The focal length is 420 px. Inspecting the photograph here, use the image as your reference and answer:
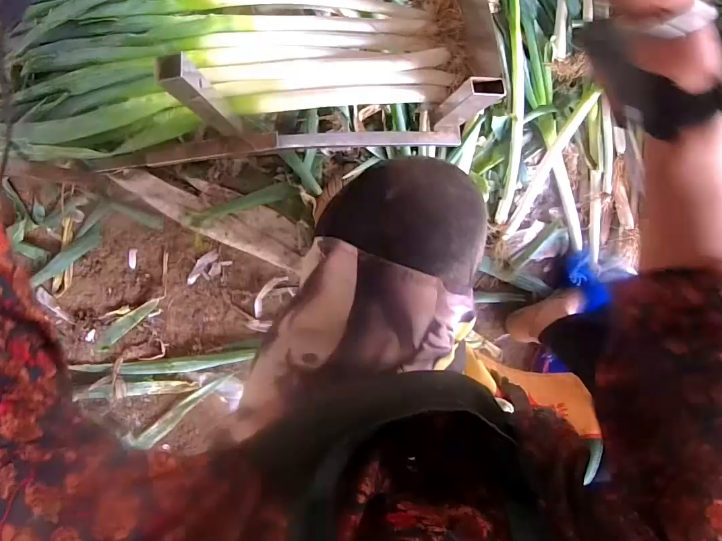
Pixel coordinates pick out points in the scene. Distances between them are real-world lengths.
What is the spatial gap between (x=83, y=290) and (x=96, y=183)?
9.03 inches

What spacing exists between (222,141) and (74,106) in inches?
9.16

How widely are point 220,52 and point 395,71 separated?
9.48 inches

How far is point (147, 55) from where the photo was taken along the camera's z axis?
463 millimetres

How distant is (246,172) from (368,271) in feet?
1.622

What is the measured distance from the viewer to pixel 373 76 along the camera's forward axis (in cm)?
50.8

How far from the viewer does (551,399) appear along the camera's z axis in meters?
0.487

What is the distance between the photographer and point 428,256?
1.014 ft

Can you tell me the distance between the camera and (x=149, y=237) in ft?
2.382

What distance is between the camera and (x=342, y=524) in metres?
0.186

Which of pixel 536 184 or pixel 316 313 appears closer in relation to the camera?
pixel 316 313

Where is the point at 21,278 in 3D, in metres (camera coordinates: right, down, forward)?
(-0.173, 0.007, 0.161)

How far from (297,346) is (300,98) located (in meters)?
0.335

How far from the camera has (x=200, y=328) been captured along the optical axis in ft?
2.505

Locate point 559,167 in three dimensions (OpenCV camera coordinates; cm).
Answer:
(40.5, -20.0, 75.1)

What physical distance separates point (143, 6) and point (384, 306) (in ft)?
1.788

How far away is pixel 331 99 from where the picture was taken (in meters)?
0.519

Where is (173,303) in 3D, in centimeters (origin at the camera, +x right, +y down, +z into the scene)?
(-36.1, 6.8, 74.5)

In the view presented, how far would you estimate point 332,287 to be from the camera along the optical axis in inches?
13.28
